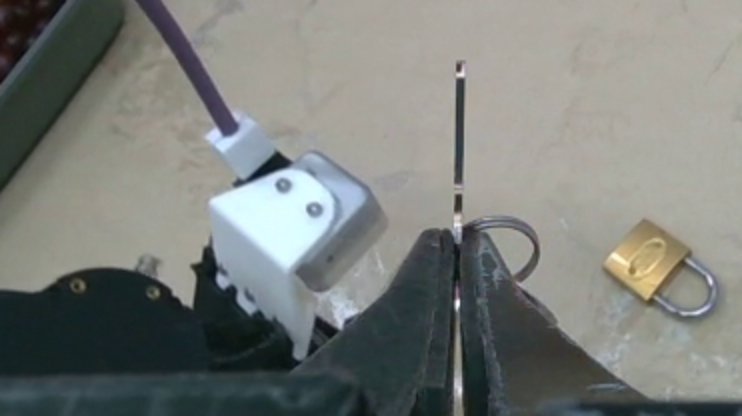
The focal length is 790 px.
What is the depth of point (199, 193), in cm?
54.9
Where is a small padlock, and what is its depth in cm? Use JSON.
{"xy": [647, 259], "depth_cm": 41.5}
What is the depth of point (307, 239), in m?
0.291
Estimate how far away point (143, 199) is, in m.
0.563
